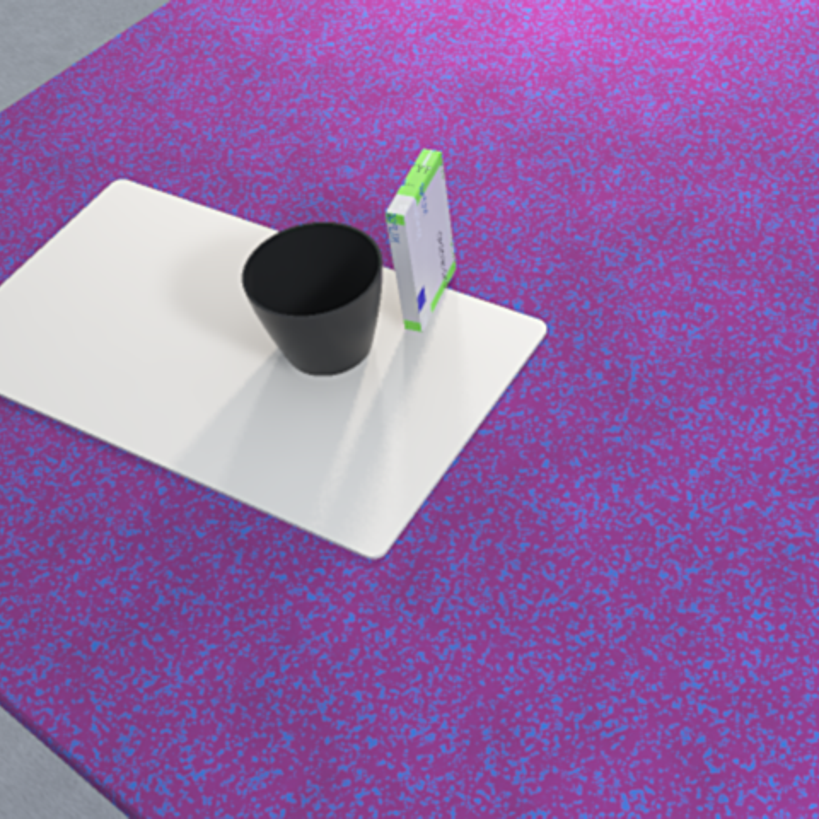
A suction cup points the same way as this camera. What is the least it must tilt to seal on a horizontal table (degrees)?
42
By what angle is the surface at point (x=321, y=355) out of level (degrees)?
75
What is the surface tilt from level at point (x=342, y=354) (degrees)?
75
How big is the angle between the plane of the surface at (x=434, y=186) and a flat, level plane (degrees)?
90
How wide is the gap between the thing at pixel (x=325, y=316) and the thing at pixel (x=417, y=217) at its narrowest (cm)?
0.7
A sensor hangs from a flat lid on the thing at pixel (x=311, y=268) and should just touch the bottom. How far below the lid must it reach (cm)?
6.6
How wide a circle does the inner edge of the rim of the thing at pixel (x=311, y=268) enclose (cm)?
8.7
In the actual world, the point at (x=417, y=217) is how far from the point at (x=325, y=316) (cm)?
8.9
